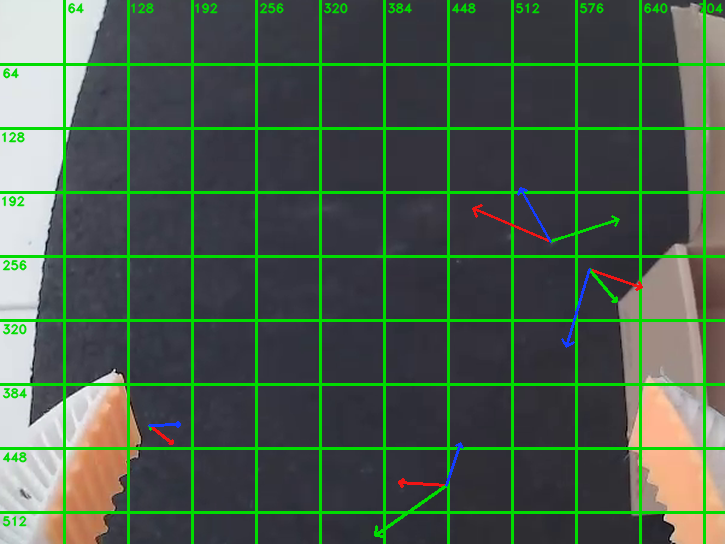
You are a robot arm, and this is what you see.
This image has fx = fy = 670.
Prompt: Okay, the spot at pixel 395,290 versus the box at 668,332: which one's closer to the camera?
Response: box at 668,332

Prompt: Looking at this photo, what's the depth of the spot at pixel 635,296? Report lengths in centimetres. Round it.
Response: 34

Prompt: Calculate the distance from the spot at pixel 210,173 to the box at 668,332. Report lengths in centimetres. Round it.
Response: 28

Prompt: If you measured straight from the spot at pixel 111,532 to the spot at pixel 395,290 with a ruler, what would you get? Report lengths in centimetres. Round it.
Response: 21

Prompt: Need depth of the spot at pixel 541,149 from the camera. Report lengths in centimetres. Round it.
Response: 40

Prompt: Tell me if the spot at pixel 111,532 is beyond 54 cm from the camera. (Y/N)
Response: N

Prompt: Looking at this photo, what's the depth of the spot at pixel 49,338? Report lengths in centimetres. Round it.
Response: 35

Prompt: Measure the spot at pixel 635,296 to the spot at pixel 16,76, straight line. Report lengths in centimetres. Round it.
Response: 47

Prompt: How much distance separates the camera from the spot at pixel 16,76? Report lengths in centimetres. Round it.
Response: 44

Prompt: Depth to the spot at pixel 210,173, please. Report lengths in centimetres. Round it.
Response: 39

